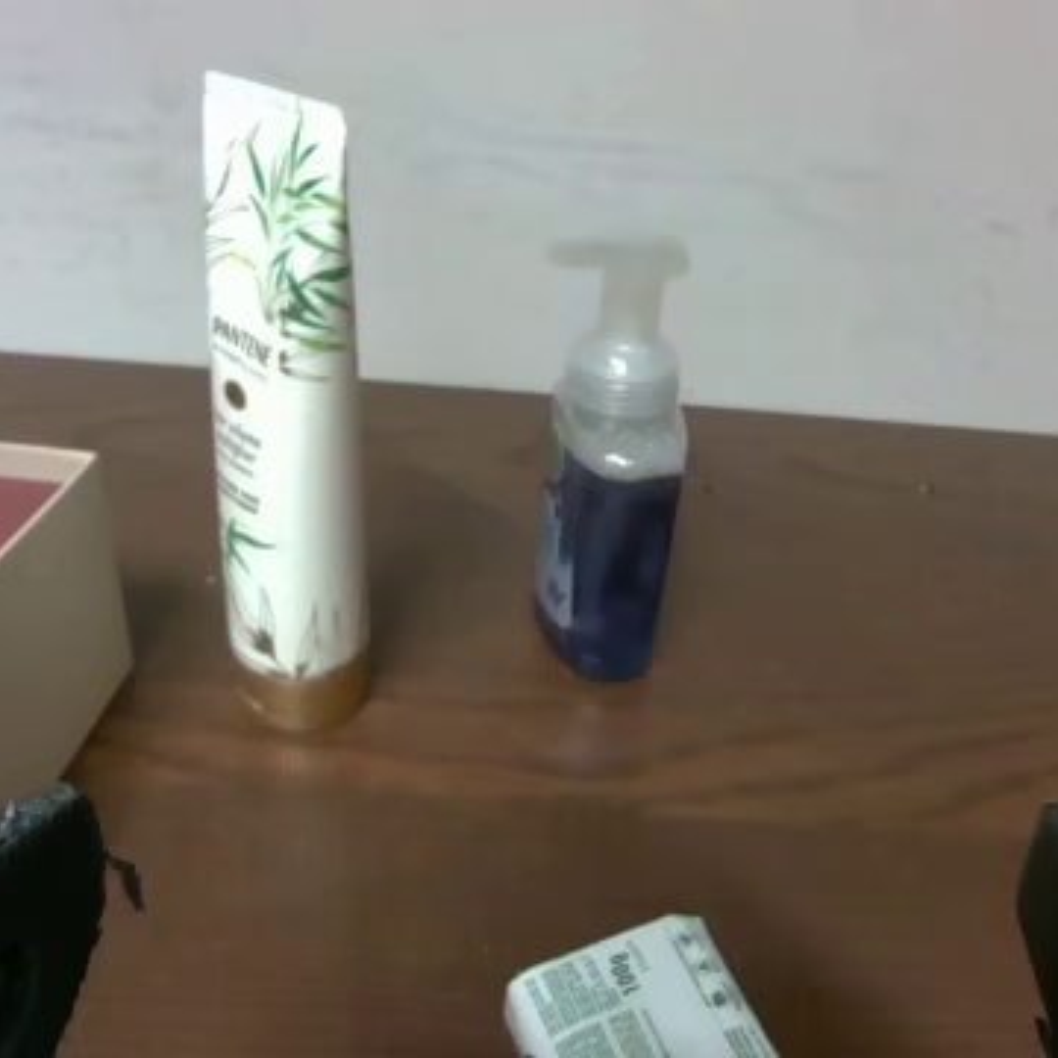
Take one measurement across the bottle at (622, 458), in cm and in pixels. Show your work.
Real span ≈ 4.9 cm
Edge pixels: (551, 455), (683, 462)
Apparent span = √((683 - 551)² + (462 - 455)²) = 132 px
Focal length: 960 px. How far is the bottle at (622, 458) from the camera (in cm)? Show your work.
Depth = focal length × real span / apparent span = 960 × 4.9 / 132 = 35.6 cm
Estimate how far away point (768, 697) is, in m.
0.381
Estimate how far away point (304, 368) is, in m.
0.270
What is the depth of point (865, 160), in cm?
53.0
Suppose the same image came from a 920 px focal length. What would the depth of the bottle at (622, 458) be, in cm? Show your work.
Depth = focal length × real span / apparent span = 920 × 4.9 / 132 = 34.2 cm
